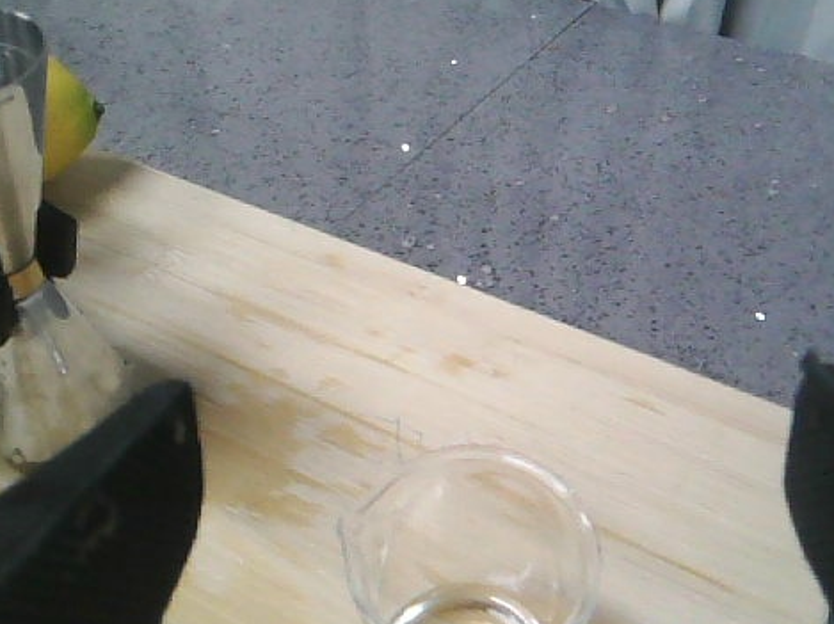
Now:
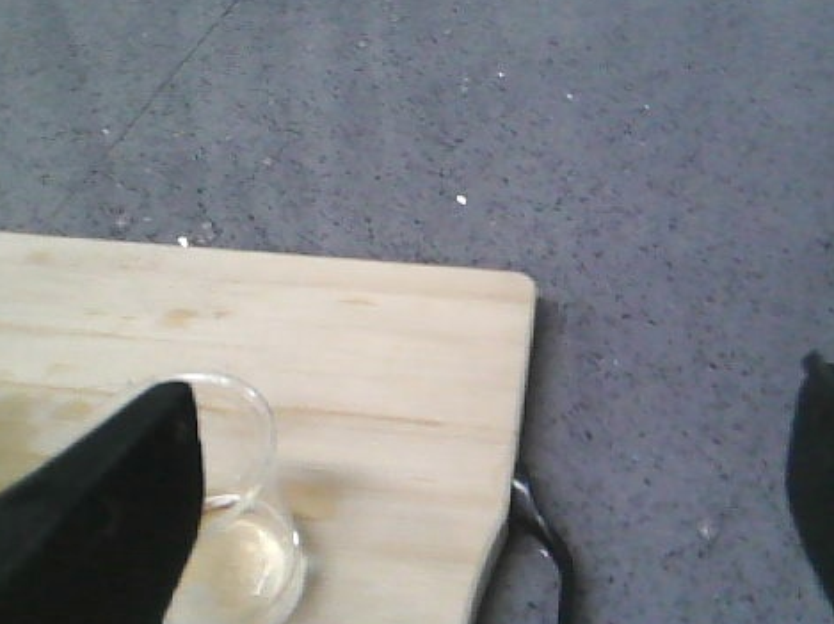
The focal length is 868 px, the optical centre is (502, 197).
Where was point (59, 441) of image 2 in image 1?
[320, 465]
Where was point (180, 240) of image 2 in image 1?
[459, 278]
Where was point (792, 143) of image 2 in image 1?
out of view
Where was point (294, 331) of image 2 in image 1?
[573, 417]
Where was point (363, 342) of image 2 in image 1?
[648, 454]
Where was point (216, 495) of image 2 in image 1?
[471, 586]
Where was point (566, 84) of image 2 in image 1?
out of view
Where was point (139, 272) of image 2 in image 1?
[423, 304]
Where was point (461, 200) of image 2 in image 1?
[759, 316]
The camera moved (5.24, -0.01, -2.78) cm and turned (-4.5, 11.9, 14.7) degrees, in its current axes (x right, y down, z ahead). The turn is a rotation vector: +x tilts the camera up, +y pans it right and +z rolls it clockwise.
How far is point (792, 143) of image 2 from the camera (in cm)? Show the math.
Same point in image 1: out of view, so can't triangulate
Estimated depth: about 42.4 cm
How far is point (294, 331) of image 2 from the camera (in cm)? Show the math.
Same point in image 1: (573, 417)
Lens distortion: small
Without the rotation = (573, 417) rotated by (4.5, -11.9, -14.7) degrees = (438, 344)
Shift in x = 438 - 294 = 144 px
Pixels from centre = 438 - 502 = -64 px
Depth = (focal length * move right - pixels from centre * move ahead) / shift = (868 * 5.24 - (-64) * (-2.78)) / 144 = (4548.32 - 177.92) / 144 = 4370.4 / 144 = 30.3 cm
